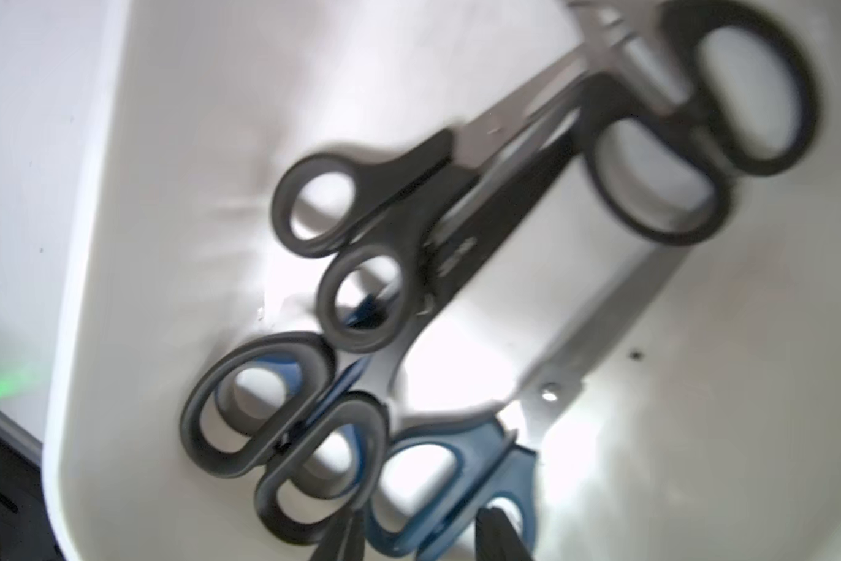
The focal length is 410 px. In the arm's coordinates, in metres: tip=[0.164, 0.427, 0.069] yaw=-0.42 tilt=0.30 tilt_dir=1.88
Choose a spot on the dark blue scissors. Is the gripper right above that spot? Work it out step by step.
Dark blue scissors: pixel (468, 487)
Where the gripper would land: (445, 407)
Gap right in the image: about 0.009 m
Gap up in the image: about -0.025 m
Image right, in the arm's axes = (cos(yaw), sin(yaw)) = (cos(-0.42), sin(-0.42)) = (0.913, -0.408)
Image up, in the arm's axes = (-sin(yaw), cos(yaw)) = (0.408, 0.913)
Move = gap right * image right + gap up * image up = 0.009 * (0.913, -0.408) + (-0.025) * (0.408, 0.913) = (-0.002, -0.026) m
New position = tip + move = (0.164, 0.427) + (-0.002, -0.026) = (0.162, 0.401) m
Length of the move = sqrt((-0.002)^2 + (-0.026)^2) = 0.026 m
Lined up (within 0.02 m)? 0.026 >= 0.02, so no
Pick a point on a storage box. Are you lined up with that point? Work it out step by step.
Storage box: pixel (112, 248)
Where the gripper would land: (445, 407)
Gap right in the image: about -0.074 m
Gap up in the image: about 0.058 m
Image right, in the arm's axes = (cos(yaw), sin(yaw)) = (cos(-0.42), sin(-0.42)) = (0.913, -0.408)
Image up, in the arm's axes = (-sin(yaw), cos(yaw)) = (0.408, 0.913)
Move = gap right * image right + gap up * image up = -0.074 * (0.913, -0.408) + 0.058 * (0.408, 0.913) = (-0.044, 0.083) m
New position = tip + move = (0.164, 0.427) + (-0.044, 0.083) = (0.120, 0.510) m
Length of the move = sqrt((-0.044)^2 + 0.083^2) = 0.094 m
Lined up (within 0.02 m)? 0.094 >= 0.02, so no
